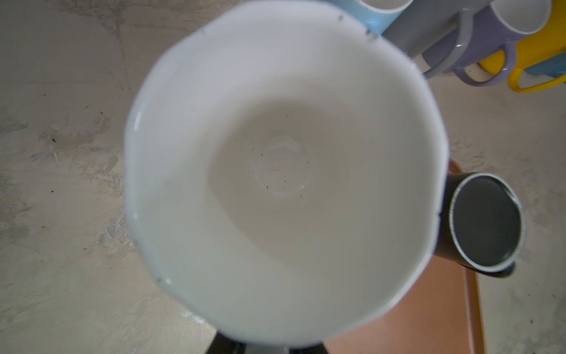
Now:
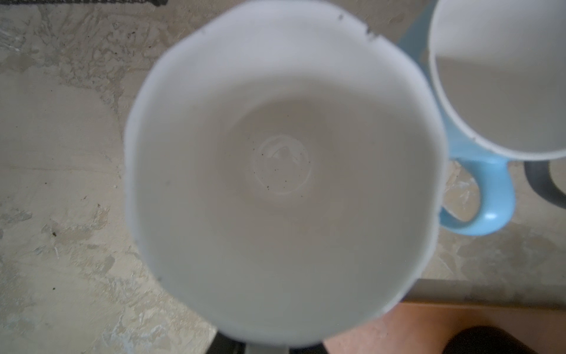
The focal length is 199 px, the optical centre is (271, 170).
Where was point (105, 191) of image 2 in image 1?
[108, 101]
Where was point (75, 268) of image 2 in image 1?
[77, 170]
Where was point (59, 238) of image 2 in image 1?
[59, 144]
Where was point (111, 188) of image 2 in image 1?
[114, 98]
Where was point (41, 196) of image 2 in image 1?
[39, 106]
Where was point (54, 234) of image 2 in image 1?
[53, 140]
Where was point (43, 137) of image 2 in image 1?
[41, 54]
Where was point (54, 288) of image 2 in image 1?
[52, 191]
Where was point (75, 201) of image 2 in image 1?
[77, 110]
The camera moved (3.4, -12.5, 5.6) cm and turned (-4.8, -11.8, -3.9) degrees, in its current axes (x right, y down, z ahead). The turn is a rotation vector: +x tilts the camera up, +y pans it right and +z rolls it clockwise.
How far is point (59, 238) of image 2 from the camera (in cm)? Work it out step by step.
In image 1: (59, 144)
Lens distortion: small
With the camera's turn undone = (59, 144) rotated by (4.8, 11.8, 3.9) degrees = (132, 122)
Disparity in y = 122 − 238 = -116 px
Pixels from centre = 122 − 170 = -48 px
Depth = (focal length × move down − pixels from centre × move ahead) ÷ disparity = (199 × (-12.5) − (-48) × 5.6) ÷ (-116) = (-2487.5 − (-268.8)) ÷ (-116) = -2218.7 ÷ (-116) = 19.1 cm
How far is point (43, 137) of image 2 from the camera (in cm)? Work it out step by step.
In image 1: (41, 54)
Lens distortion: small, but non-square pixels can throw off triangulation
Depth ≈ 20.1 cm
